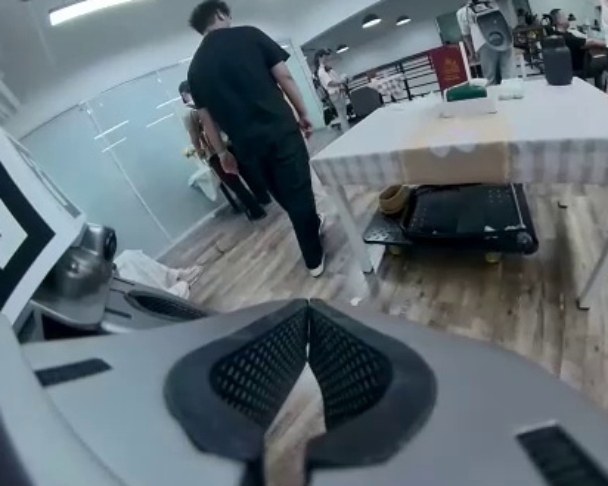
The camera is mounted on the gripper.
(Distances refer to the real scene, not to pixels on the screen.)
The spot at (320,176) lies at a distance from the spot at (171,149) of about 2.91 meters.
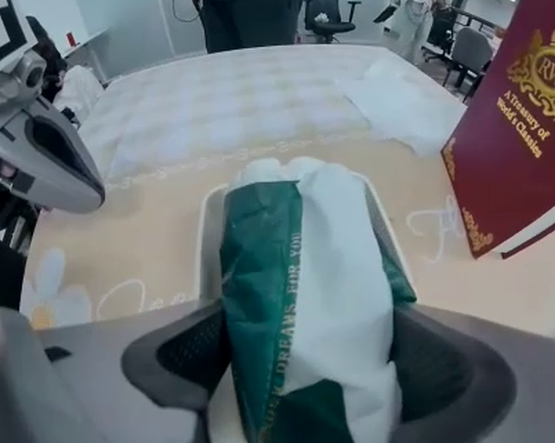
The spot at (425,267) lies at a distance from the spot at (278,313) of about 0.17 meters.
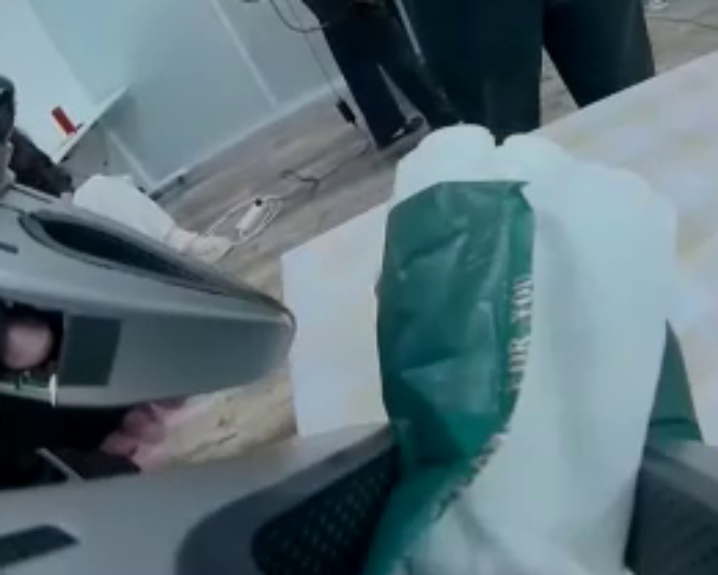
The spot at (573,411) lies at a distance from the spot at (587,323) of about 0.02 meters.
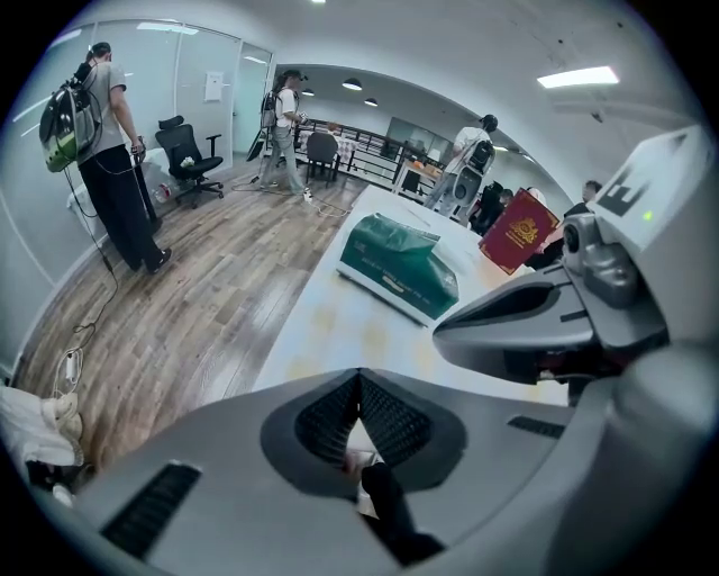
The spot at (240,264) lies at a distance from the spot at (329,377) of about 1.37 meters.
